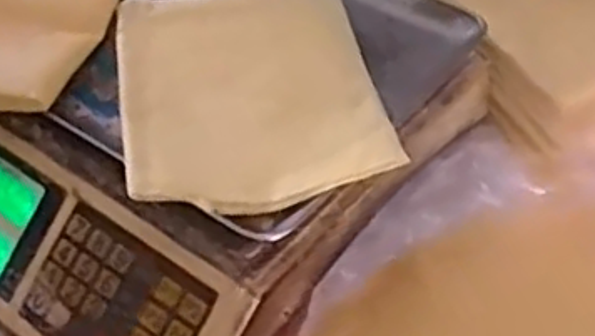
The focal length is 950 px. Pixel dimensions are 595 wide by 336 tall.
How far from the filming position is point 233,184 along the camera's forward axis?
507 mm

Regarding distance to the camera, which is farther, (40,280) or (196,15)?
(196,15)

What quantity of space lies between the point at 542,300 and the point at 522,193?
0.074 m

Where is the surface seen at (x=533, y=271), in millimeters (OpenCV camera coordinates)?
(148, 65, 619)

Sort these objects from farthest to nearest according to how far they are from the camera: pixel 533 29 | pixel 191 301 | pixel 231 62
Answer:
pixel 533 29, pixel 231 62, pixel 191 301

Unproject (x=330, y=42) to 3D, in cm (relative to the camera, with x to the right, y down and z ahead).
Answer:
(2.0, -7.8, 59.4)

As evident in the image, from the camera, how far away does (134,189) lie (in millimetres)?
485

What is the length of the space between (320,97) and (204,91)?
0.226 feet

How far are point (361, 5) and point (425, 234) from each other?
6.17 inches

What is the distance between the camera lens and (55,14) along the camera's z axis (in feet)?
1.937

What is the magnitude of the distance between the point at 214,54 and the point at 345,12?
0.090 meters

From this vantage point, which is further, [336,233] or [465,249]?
[465,249]

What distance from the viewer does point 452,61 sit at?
59.7 centimetres

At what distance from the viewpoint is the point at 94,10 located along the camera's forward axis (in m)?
0.604

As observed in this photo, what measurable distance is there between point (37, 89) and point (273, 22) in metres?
0.163

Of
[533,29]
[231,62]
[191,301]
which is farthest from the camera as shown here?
[533,29]

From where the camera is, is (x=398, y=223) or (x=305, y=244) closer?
(x=305, y=244)

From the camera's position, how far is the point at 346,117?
1.797 ft

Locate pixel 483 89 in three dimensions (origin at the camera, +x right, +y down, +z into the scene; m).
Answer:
(0.122, -0.052, 0.638)

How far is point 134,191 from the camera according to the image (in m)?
0.485

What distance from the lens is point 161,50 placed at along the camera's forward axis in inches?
23.40

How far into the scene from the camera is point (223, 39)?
1.971ft

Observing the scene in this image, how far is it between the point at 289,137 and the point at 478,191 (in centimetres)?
15.7
